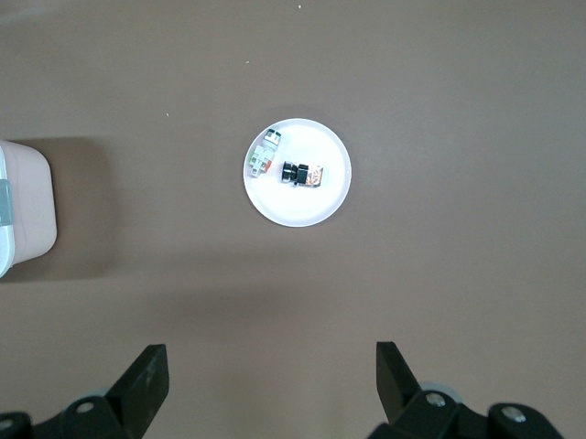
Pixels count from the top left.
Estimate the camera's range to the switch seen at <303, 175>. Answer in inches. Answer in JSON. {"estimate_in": 23.5}
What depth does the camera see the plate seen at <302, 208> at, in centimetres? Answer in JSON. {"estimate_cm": 62.5}
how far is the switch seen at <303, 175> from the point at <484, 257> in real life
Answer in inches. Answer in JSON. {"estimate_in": 13.9}
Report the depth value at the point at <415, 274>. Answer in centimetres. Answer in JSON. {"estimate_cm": 63.0}
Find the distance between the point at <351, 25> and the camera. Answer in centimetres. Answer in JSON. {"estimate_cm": 60.0}
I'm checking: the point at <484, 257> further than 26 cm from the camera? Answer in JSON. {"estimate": true}
